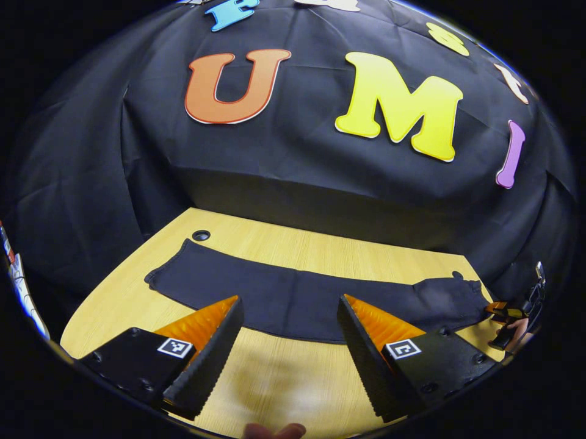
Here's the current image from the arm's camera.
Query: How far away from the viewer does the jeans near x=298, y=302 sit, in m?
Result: About 0.371 m from the camera.
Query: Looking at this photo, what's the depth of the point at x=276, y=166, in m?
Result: Its depth is about 0.478 m.
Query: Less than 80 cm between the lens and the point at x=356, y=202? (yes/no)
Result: Yes
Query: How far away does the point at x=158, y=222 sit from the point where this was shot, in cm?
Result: About 67.9 cm.
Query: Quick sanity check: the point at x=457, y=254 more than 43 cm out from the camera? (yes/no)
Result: Yes
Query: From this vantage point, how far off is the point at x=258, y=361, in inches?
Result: 9.4 in.
